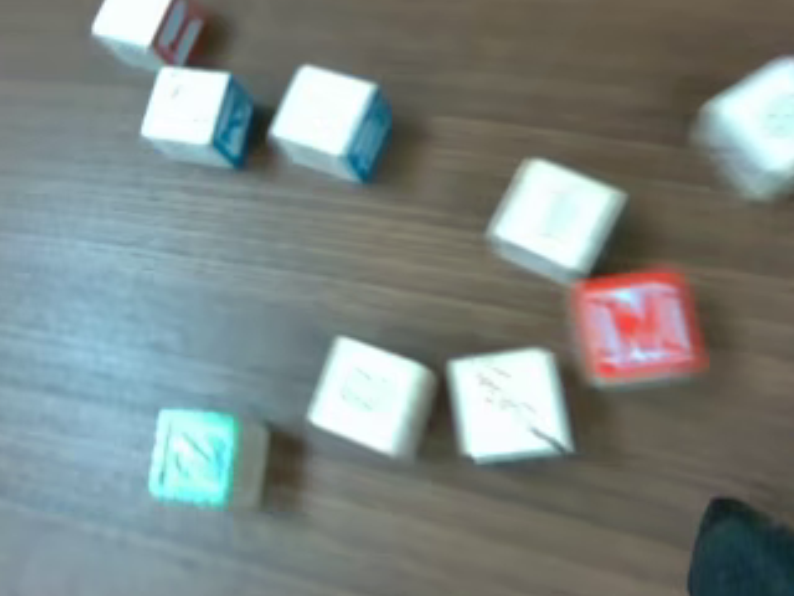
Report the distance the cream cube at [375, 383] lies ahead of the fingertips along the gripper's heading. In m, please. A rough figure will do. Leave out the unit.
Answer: 0.15
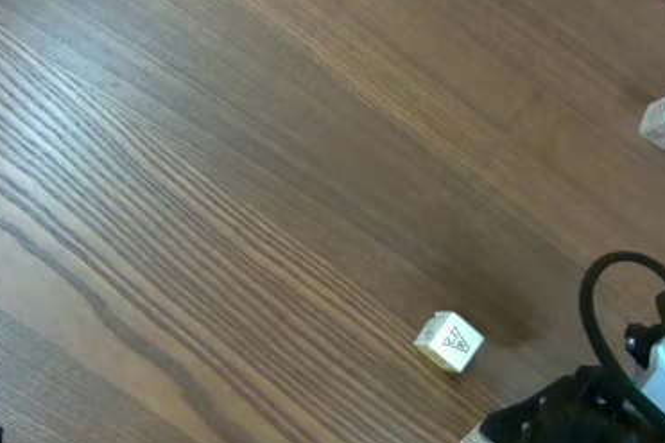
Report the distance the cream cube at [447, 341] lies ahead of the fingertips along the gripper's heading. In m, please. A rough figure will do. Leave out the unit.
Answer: 0.25
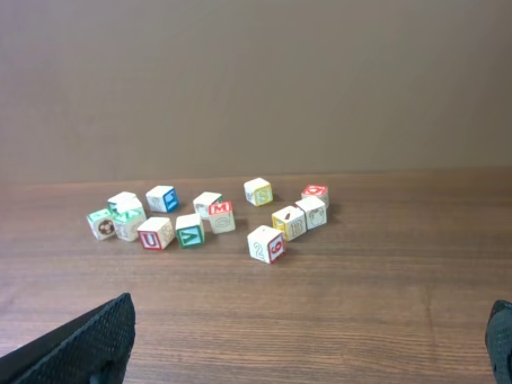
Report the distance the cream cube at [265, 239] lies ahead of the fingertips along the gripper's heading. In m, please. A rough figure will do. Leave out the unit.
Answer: 0.28
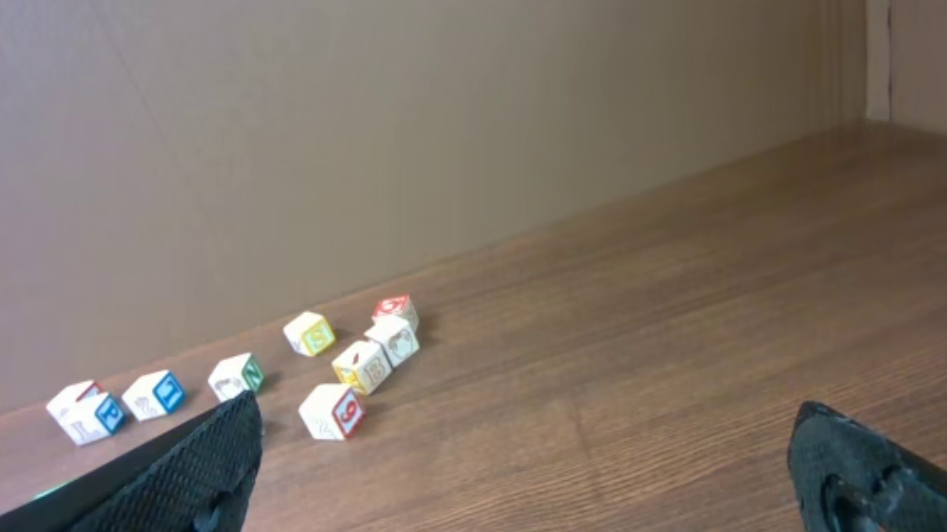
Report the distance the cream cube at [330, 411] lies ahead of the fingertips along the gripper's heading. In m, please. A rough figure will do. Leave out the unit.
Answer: 0.23
